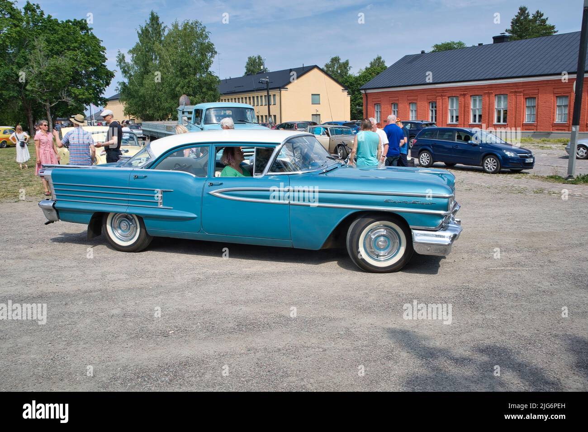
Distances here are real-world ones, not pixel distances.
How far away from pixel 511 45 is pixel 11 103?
47.9 meters

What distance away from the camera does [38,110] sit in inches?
2137

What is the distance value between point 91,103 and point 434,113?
116 feet

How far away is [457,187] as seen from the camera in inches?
538

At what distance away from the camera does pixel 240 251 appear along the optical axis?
7.12 m

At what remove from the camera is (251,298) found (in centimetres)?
528

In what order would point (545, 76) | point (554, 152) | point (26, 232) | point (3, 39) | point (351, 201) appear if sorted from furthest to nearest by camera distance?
1. point (3, 39)
2. point (545, 76)
3. point (554, 152)
4. point (26, 232)
5. point (351, 201)

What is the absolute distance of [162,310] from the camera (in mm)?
4977

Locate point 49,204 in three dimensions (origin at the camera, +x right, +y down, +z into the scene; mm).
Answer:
(-3451, -156, 7305)

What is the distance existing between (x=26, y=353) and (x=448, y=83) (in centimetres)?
4300

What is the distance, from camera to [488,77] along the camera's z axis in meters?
39.9

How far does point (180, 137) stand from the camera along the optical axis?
686 centimetres

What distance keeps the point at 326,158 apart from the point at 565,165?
16.0 metres

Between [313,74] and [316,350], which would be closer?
[316,350]

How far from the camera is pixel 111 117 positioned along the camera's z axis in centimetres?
1009

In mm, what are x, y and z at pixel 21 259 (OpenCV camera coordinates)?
(-3589, 574, 6805)

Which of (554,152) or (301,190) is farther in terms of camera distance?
(554,152)

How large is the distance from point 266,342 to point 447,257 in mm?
3391

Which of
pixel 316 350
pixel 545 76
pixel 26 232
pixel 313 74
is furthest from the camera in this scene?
pixel 313 74

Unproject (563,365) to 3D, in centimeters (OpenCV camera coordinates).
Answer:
(197, 109, 378)

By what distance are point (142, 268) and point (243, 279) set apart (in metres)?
1.38

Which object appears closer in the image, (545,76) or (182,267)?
(182,267)
